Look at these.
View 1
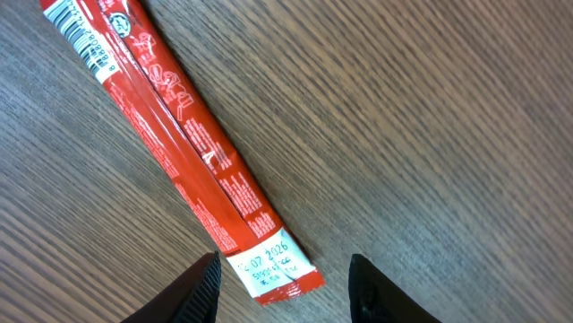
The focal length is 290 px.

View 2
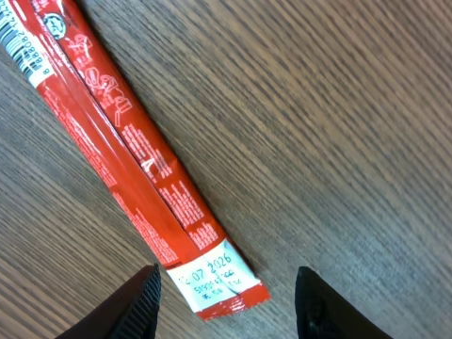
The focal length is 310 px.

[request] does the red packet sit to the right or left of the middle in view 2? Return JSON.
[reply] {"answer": "left"}
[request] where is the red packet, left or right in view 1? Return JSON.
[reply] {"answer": "left"}
